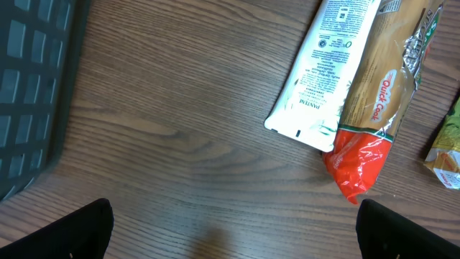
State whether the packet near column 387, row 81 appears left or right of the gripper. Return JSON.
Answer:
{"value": "right"}
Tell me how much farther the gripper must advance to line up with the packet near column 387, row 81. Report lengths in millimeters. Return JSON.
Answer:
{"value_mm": 139}
